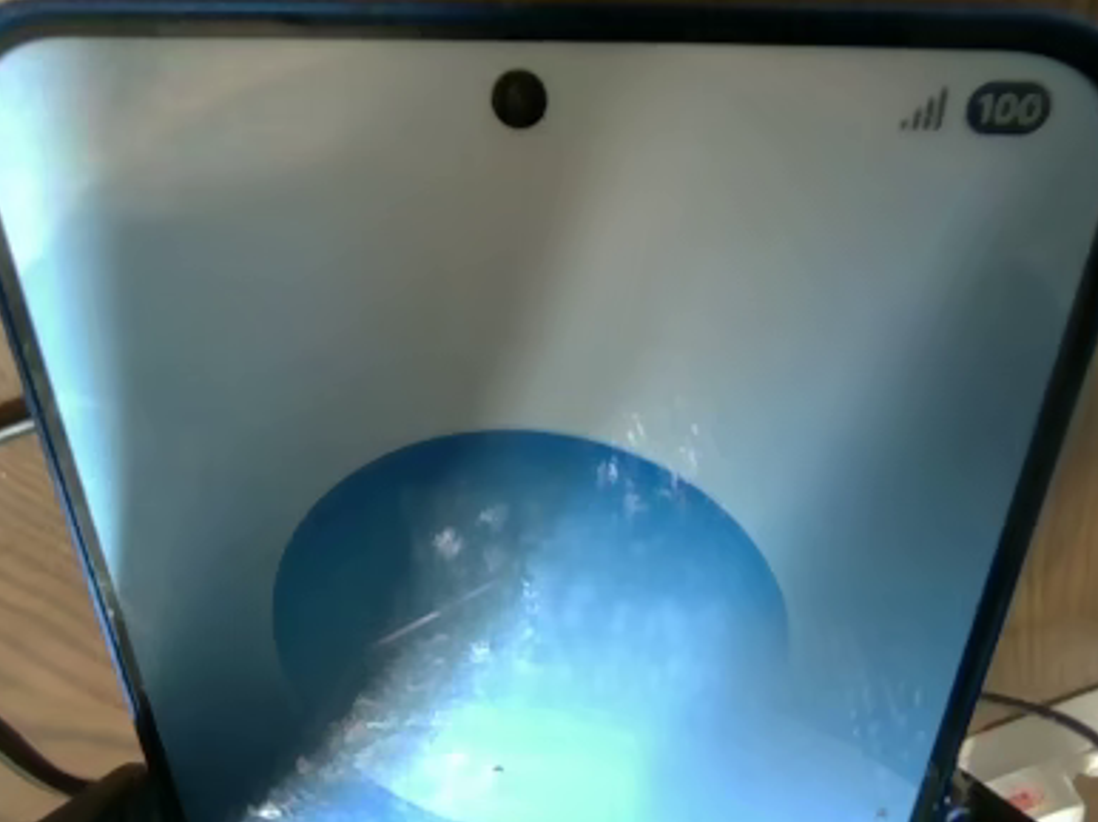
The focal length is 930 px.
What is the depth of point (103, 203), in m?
0.061
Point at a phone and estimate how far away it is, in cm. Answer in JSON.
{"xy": [553, 311], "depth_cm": 6.3}
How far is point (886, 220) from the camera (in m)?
0.059
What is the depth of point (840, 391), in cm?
6.4
